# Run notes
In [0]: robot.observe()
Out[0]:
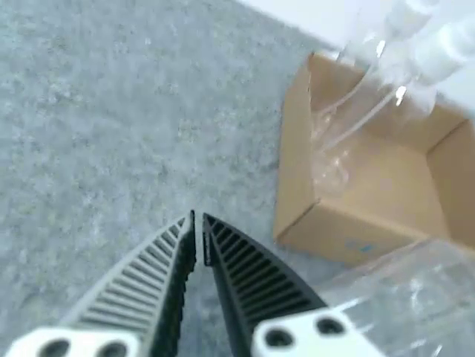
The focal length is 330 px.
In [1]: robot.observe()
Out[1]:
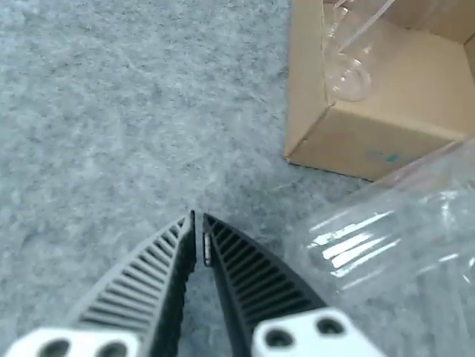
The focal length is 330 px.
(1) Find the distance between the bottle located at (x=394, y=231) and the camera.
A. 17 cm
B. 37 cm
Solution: A
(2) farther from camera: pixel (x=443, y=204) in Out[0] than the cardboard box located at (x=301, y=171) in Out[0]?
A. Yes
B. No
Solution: A
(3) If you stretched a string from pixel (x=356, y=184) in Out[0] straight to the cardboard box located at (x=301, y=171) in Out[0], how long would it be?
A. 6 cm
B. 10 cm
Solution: B
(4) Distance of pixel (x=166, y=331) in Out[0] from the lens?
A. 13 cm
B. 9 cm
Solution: B
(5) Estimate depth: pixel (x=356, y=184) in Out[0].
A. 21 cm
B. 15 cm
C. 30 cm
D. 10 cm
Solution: C
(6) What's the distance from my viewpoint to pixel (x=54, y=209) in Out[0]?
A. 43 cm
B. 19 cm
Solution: B
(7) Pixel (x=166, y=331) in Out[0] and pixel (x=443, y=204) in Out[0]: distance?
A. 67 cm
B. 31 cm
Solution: B
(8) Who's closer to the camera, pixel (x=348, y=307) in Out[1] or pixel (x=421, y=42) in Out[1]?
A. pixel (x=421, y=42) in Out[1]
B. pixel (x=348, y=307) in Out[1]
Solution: B
